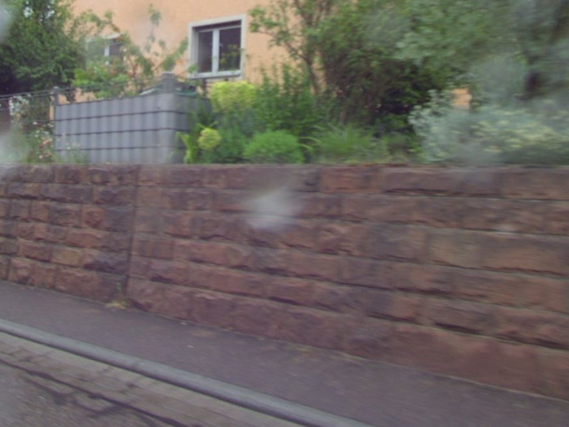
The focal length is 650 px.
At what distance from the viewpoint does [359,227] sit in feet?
17.6

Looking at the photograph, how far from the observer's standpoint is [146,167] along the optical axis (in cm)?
663

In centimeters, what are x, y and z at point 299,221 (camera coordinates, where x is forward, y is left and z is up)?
(566, -11, -5)

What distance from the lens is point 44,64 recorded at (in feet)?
39.4

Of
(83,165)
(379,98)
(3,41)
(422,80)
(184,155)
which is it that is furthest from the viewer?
(3,41)

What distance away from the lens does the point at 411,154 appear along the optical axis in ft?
22.0

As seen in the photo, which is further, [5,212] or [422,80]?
[422,80]

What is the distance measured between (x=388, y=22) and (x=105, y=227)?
440 centimetres

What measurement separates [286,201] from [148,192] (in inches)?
63.4

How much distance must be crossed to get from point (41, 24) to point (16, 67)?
4.38ft

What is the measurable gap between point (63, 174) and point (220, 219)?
7.61 ft

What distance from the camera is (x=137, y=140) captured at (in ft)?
25.0

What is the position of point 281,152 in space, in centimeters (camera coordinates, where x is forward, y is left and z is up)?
(685, 4, 61)

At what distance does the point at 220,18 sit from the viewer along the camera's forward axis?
15282 millimetres

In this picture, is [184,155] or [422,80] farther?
[422,80]

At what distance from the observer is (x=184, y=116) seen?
7591 millimetres

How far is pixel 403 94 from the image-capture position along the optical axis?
10.1 m

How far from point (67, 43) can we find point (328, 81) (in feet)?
18.6

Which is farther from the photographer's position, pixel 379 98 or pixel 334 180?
pixel 379 98

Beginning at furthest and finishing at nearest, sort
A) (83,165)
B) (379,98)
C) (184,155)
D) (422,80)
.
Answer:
1. (379,98)
2. (422,80)
3. (83,165)
4. (184,155)

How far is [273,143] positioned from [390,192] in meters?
1.93

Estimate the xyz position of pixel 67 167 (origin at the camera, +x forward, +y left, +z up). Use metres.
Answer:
(7.28, 2.49, 0.50)

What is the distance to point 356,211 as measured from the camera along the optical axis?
5.38 meters
